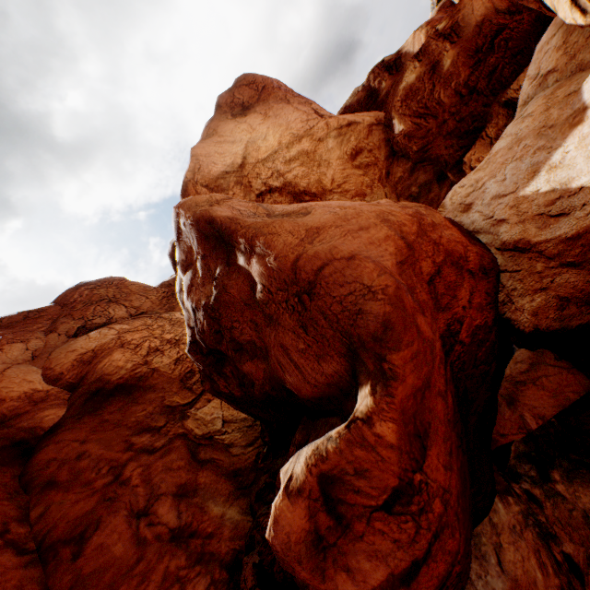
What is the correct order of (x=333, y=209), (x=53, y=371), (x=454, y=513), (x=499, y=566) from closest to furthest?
(x=454, y=513)
(x=333, y=209)
(x=499, y=566)
(x=53, y=371)

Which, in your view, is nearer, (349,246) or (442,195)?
(349,246)

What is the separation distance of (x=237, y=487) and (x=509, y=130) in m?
16.3

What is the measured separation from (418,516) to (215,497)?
29.9 ft

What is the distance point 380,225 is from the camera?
647cm

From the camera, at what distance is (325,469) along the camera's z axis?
491 cm

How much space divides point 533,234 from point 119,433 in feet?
53.3

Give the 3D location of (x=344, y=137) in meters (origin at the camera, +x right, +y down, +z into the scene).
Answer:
(3.35, -10.67, 20.03)

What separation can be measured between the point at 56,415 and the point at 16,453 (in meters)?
1.70

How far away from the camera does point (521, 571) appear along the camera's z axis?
8.10m

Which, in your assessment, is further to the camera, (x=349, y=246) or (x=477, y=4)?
(x=477, y=4)

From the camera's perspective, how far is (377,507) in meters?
4.95

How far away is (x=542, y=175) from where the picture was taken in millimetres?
8320

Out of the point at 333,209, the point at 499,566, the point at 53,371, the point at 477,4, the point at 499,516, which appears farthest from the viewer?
the point at 477,4

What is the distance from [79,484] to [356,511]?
1091 centimetres

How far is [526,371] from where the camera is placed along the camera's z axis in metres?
10.1

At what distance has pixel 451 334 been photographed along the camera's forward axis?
7.27m

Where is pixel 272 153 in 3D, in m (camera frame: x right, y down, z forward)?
(-1.51, -9.47, 19.75)

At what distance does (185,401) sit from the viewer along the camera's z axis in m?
14.3

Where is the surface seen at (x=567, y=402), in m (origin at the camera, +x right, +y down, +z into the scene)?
(8.61, 3.39, 9.32)

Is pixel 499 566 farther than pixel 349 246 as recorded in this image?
Yes

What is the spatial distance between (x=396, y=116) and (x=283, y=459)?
21015 mm

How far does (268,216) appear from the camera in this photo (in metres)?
7.99
